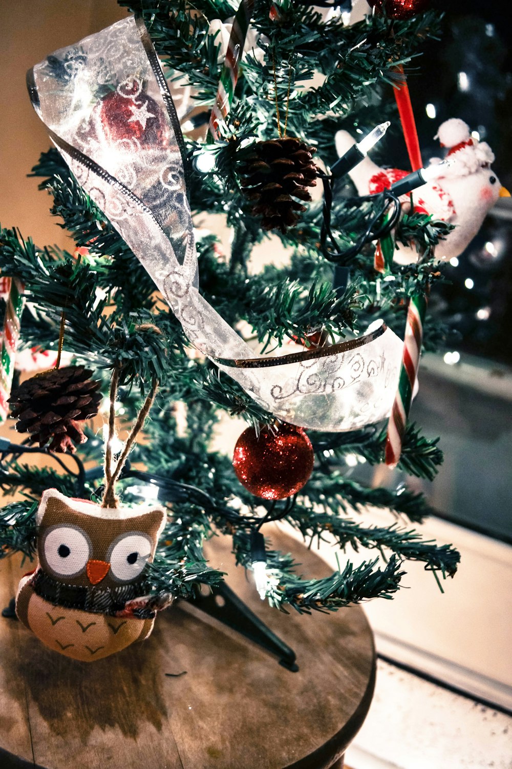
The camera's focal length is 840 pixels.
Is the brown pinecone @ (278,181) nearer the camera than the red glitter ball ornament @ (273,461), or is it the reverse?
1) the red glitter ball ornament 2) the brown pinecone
2
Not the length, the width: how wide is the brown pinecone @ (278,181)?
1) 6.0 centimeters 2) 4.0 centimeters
2
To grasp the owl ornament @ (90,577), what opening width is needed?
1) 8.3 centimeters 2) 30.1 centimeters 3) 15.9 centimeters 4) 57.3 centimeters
1
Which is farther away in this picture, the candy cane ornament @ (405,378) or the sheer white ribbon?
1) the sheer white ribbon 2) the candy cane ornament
2
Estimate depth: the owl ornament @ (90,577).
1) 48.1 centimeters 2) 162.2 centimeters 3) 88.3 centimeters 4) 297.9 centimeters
1
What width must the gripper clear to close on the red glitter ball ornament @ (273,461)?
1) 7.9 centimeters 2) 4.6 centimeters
2
